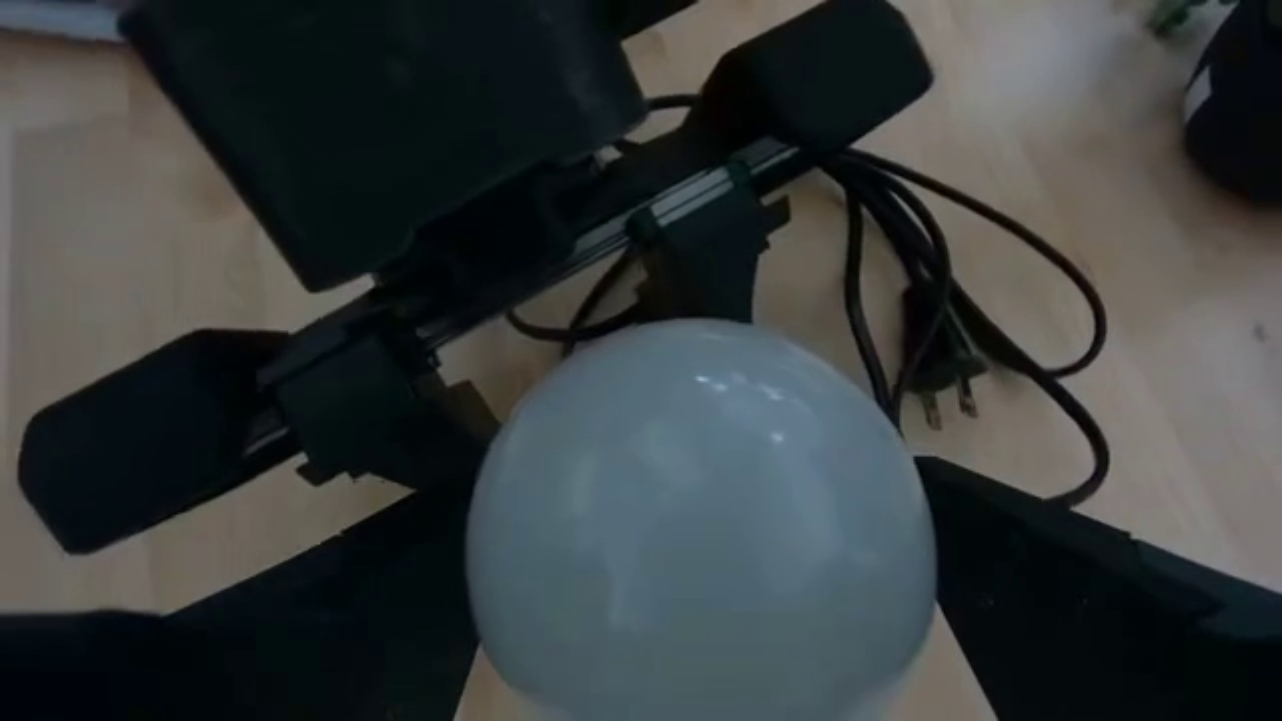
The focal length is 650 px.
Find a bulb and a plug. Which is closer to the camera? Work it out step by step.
Bulb: pixel (702, 539), depth ≈ 7.4 cm
Plug: pixel (950, 367), depth ≈ 23.0 cm
Depths: 7.4 < 23.0
Closer: bulb
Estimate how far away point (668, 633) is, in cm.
7.4
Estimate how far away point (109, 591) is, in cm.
20.0
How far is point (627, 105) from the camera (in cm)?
7.9
